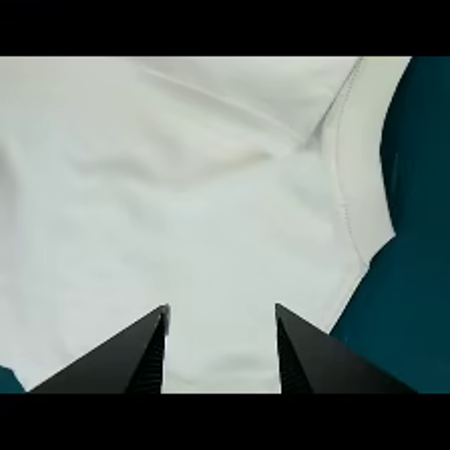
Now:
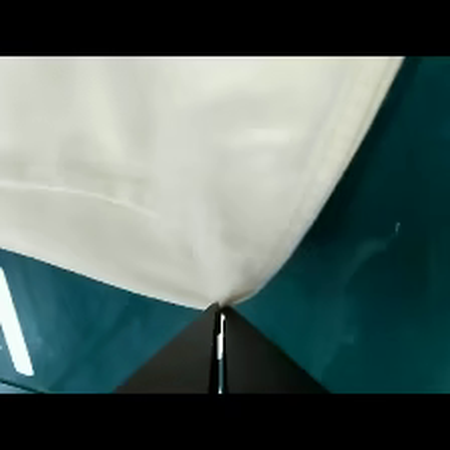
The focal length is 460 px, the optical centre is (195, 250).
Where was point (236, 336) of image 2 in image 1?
on the gripper
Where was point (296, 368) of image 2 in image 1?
on the gripper
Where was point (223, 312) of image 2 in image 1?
on the gripper
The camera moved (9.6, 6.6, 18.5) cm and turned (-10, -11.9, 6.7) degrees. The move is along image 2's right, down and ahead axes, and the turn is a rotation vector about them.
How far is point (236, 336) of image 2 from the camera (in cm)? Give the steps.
In image 1: it moves with the camera, so can't triangulate
Depth ≈ 14.0 cm
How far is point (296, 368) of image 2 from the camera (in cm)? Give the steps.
In image 1: it moves with the camera, so can't triangulate
Depth ≈ 11.7 cm
